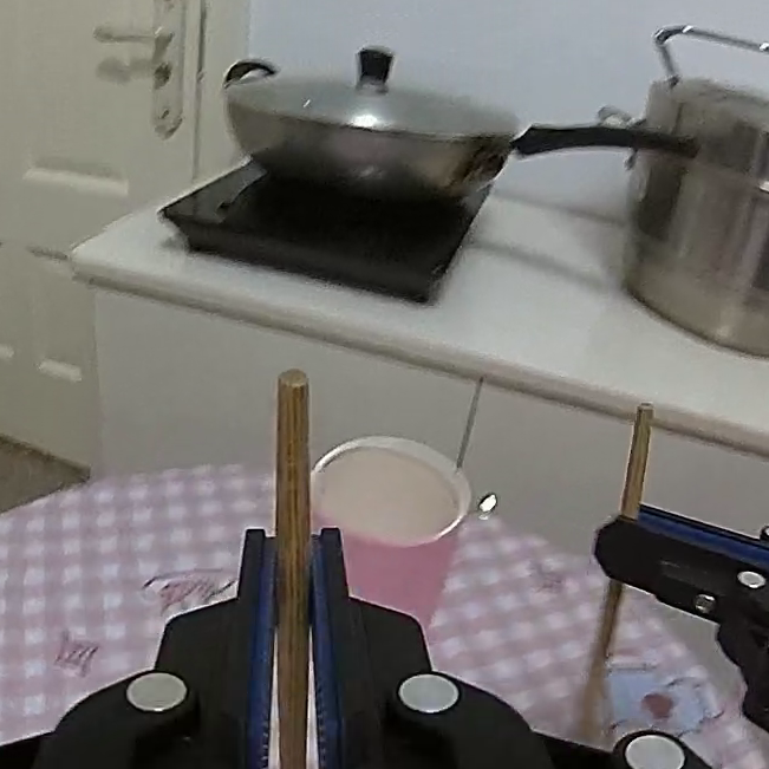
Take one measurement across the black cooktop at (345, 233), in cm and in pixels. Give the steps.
Actual size ≈ 28.6 cm
Endpoints: (163, 212), (461, 247)
Size in the image = √((461 − 163)² + (247 − 212)²) = 300 px
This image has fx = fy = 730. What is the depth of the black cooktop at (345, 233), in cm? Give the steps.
Distance from the camera = focal length × actual size ÷ size in the image = 730 × 28.6 ÷ 300 = 69.6 cm
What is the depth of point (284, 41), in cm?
100.3
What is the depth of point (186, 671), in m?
0.087
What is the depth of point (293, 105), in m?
0.689
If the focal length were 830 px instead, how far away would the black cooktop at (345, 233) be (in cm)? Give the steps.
Distance from the camera = focal length × actual size ÷ size in the image = 830 × 28.6 ÷ 300 = 79.1 cm
